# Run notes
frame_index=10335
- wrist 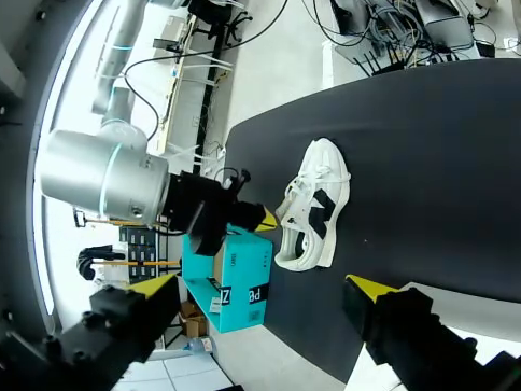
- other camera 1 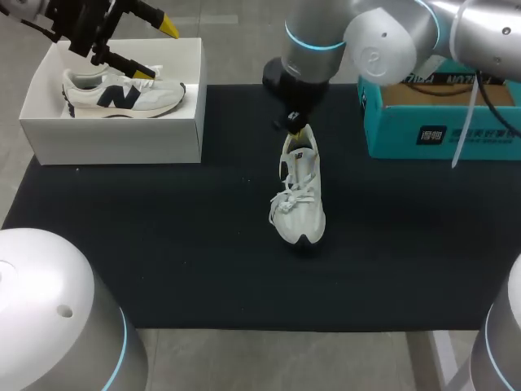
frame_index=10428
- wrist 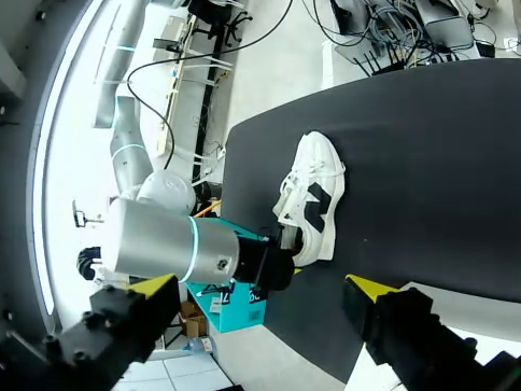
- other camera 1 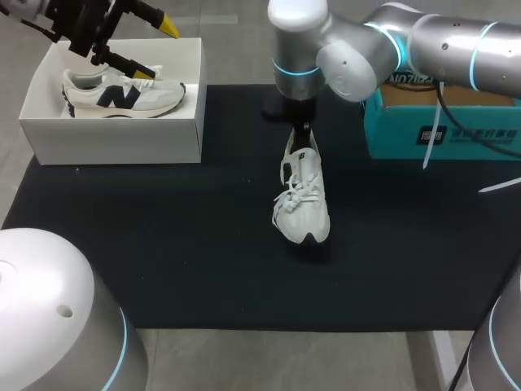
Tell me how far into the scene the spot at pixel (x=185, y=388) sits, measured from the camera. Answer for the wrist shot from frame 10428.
about 200.1 centimeters
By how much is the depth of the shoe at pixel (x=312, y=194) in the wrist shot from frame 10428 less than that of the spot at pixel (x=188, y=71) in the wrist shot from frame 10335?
279.7 centimeters
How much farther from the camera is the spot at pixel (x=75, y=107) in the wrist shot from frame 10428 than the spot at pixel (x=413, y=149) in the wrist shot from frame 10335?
192.9 centimeters
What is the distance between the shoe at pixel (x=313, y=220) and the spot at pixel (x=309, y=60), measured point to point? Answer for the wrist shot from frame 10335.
about 171.0 centimeters
